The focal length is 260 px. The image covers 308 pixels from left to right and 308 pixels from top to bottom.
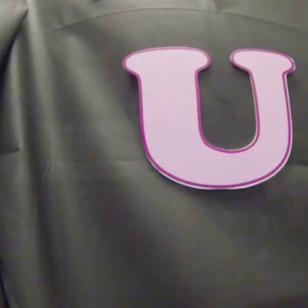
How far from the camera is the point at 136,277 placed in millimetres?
353

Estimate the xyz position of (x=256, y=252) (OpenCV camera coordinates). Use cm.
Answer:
(16.7, 16.9, 36.2)

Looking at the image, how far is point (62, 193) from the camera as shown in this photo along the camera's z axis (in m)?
0.38

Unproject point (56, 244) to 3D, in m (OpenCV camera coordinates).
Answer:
(-0.151, 0.153, 0.355)

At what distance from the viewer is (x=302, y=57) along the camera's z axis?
419mm

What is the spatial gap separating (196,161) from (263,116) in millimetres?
144

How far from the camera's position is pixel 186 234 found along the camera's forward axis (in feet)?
1.22

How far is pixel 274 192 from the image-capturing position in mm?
380

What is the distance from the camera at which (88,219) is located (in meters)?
0.37

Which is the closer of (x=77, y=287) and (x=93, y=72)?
(x=77, y=287)

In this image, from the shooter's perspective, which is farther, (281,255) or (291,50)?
(291,50)

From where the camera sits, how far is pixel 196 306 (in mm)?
341

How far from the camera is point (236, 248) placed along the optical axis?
364 mm

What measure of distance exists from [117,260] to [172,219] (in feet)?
0.37

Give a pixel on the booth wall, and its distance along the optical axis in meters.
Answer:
(95,195), 0.381 meters

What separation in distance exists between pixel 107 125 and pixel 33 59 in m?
0.20

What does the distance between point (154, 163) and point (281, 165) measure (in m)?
0.20
